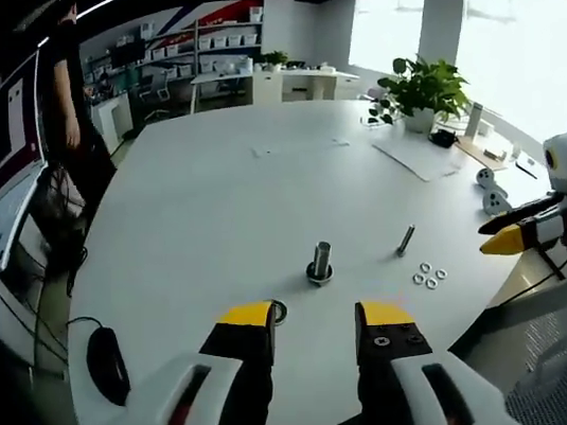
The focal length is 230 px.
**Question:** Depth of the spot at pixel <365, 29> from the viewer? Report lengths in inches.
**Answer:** around 107 in

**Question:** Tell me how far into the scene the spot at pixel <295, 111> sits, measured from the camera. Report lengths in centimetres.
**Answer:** around 94 cm

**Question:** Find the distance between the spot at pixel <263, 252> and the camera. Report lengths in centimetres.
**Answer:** around 34 cm

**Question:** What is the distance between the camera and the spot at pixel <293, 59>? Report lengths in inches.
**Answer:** around 170 in

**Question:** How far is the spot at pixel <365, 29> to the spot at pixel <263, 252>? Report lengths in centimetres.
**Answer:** around 424 cm

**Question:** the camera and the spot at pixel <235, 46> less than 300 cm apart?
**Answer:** no

